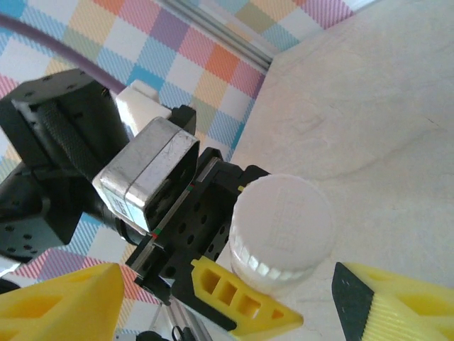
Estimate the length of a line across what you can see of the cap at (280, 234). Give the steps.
Physical size ~ 4.0 cm
Endpoints: (240, 194), (314, 269)
Size in the image = sqrt((314 - 240)**2 + (269 - 194)**2) = 105 px
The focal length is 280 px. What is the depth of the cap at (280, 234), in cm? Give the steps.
Depth = focal length * physical size / size in the image = 280 * 4.0 / 105 = 10.7 cm
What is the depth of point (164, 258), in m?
0.17
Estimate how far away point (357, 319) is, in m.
0.08
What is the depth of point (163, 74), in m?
0.77
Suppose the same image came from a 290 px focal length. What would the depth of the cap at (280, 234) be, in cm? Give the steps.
Depth = focal length * physical size / size in the image = 290 * 4.0 / 105 = 11.0 cm
